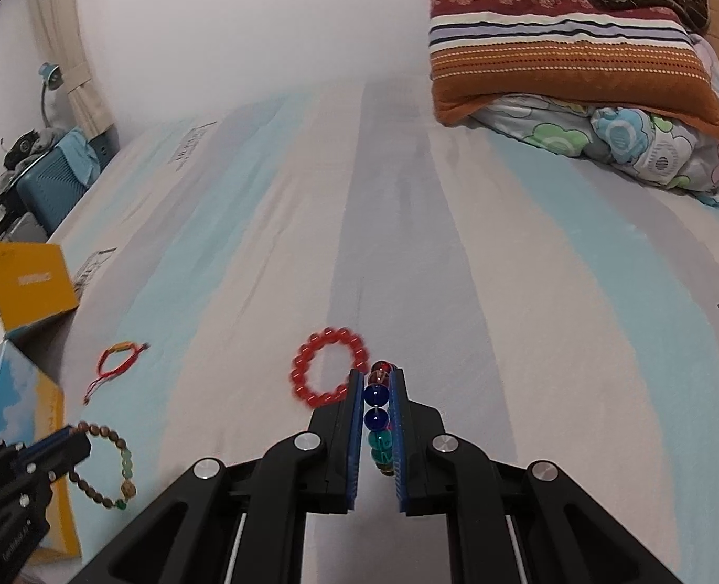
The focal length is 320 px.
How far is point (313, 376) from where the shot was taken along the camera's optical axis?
0.878 feet

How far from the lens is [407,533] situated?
17.1 cm

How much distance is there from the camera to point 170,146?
83.2 centimetres

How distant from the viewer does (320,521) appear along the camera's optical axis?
0.604 feet

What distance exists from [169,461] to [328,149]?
60.0cm

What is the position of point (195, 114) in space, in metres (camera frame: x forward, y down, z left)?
(0.964, -0.664, 0.623)

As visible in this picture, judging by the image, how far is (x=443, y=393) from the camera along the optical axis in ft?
0.788

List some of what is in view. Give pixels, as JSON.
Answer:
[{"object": "multicoloured bead bracelet", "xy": [377, 421]}]

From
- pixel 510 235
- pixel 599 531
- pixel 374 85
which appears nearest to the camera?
pixel 599 531

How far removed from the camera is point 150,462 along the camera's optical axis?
0.220m

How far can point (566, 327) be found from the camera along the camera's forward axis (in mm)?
259

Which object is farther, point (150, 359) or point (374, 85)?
point (374, 85)

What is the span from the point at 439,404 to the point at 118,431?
318 mm

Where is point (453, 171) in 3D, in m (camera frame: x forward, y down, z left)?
(0.499, -0.204, -0.156)

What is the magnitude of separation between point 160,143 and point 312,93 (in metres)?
0.545

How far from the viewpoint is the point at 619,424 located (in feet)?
0.605

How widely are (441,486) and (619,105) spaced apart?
0.694m

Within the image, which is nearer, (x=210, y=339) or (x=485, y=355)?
(x=485, y=355)
